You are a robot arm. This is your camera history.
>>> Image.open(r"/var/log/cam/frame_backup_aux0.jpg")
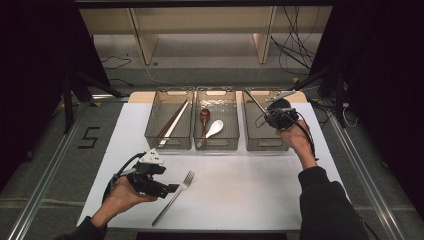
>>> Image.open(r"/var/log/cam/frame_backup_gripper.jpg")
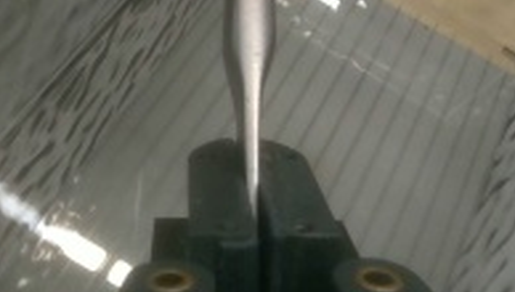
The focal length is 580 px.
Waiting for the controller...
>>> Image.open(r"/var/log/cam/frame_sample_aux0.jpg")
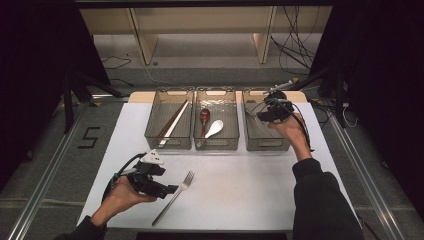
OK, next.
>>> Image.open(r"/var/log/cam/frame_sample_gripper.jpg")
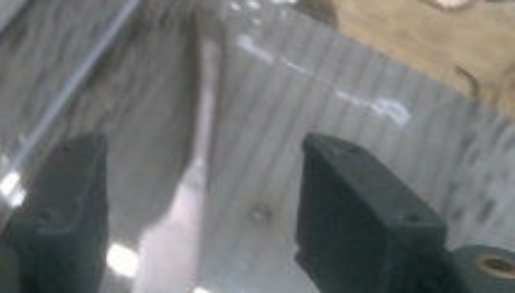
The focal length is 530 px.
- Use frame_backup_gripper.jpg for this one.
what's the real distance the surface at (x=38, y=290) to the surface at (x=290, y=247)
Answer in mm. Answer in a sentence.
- distance from the surface at (x=38, y=290) to the surface at (x=290, y=247) is roughly 148 mm
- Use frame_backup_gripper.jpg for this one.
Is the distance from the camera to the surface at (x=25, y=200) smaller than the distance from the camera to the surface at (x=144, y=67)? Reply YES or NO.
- YES
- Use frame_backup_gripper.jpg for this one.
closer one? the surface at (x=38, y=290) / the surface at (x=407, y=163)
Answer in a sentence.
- Of the surface at (x=38, y=290) and the surface at (x=407, y=163), nearest the camera position is the surface at (x=38, y=290).
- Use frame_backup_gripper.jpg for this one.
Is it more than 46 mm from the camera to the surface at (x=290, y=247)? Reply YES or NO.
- YES
